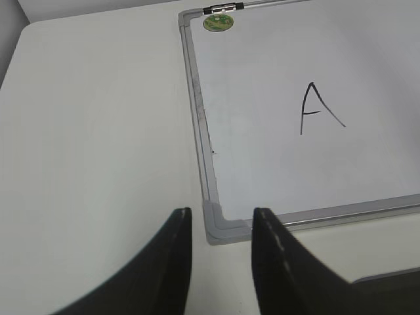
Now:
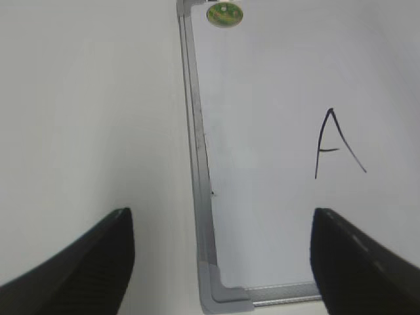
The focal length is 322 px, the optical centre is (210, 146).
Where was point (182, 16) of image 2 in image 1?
[183, 26]
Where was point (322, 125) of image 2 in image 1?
[305, 95]
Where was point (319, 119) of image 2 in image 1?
[302, 91]
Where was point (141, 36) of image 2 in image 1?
[150, 44]
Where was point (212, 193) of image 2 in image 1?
[212, 152]
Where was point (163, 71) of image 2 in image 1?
[168, 67]
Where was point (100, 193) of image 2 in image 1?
[118, 157]
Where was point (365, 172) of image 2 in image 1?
[344, 126]
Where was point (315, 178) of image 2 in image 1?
[301, 134]
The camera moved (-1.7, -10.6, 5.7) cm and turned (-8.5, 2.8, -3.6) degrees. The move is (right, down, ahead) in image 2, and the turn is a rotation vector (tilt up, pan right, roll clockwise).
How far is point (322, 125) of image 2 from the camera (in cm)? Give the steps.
Same point in image 1: (305, 95)
Lens distortion: small
Without the rotation = (305, 95) rotated by (8.5, -2.8, 3.6) degrees = (296, 51)
Disparity in y = 51 - 125 = -74 px
Pixels from centre = 51 - 146 = -95 px
Depth = (focal length * move down - pixels from centre * move ahead) / disparity = (322 * (-10.6) - (-95) * 5.7) / (-74) = (-3413.2 - (-541.5)) / (-74) = -2871.7 / (-74) = 38.8 cm
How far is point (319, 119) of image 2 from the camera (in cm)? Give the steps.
Same point in image 1: (302, 91)
Lens distortion: small
Without the rotation = (302, 91) rotated by (8.5, -2.8, 3.6) degrees = (293, 47)
Disparity in y = 47 - 119 = -72 px
Pixels from centre = 47 - 146 = -99 px
Depth = (focal length * move down - pixels from centre * move ahead) / disparity = (322 * (-10.6) - (-99) * 5.7) / (-72) = (-3413.2 - (-564.3)) / (-72) = -2848.9 / (-72) = 39.6 cm
